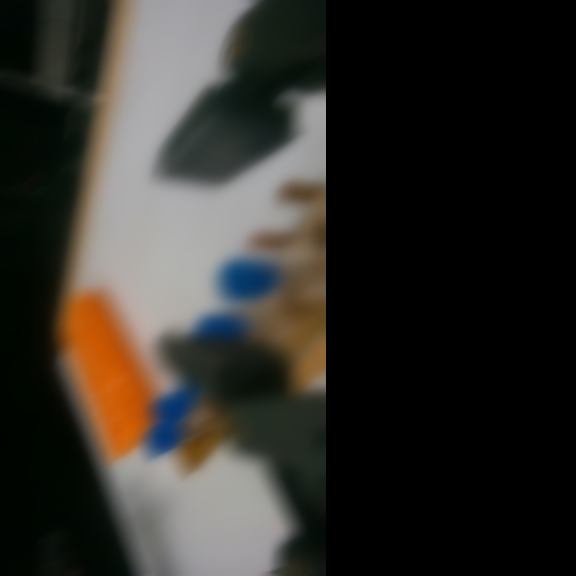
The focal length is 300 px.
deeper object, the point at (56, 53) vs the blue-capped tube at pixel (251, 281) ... The point at (56, 53).
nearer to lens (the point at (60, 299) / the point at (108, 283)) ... The point at (108, 283).
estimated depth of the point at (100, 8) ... 1.59 meters.
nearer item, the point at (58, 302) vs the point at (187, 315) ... The point at (187, 315).
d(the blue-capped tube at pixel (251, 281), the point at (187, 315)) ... 0.23 meters.
